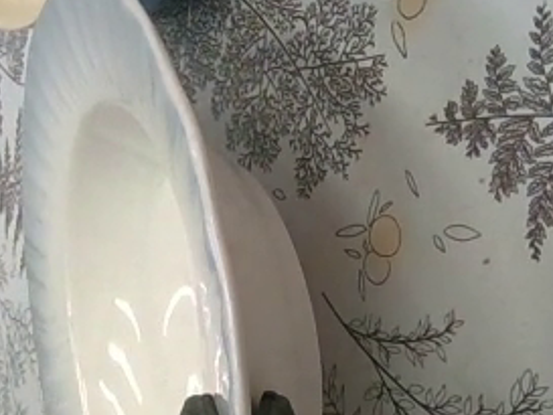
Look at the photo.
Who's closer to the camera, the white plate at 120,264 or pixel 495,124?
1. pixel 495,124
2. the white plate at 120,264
1
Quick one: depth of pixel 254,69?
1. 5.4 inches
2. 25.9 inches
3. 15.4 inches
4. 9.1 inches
4
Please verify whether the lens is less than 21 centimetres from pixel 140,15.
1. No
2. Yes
2
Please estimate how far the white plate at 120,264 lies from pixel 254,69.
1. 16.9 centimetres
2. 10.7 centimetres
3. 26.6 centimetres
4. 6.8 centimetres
4
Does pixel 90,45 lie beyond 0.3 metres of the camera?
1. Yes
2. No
2
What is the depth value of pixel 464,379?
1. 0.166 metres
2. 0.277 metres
1
